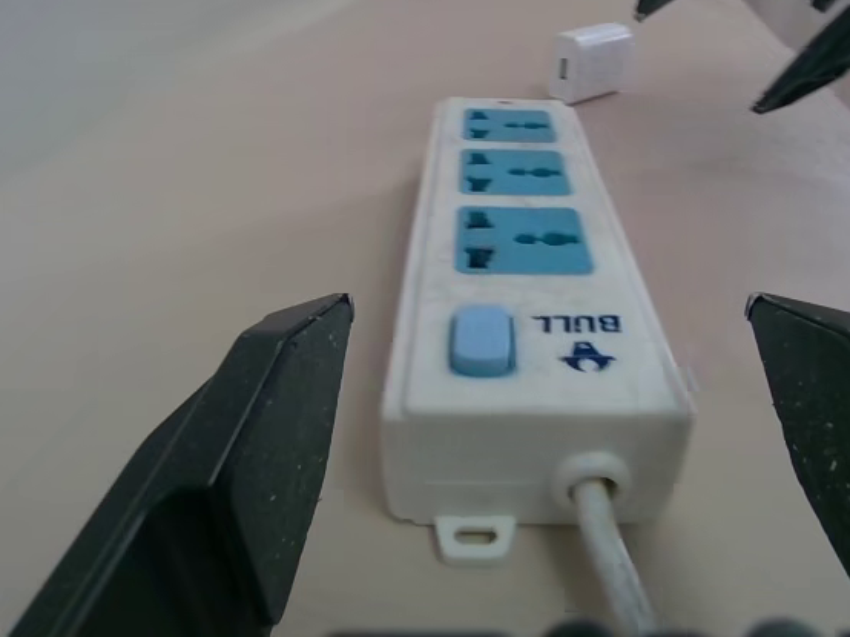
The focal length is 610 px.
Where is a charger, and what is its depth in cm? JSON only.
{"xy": [591, 57], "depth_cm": 33.1}
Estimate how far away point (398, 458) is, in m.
0.12
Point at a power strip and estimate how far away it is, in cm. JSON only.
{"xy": [533, 384], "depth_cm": 11.5}
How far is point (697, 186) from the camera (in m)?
0.26
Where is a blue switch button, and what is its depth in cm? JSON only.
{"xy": [482, 329], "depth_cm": 12.3}
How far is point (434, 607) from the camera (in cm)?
11.6
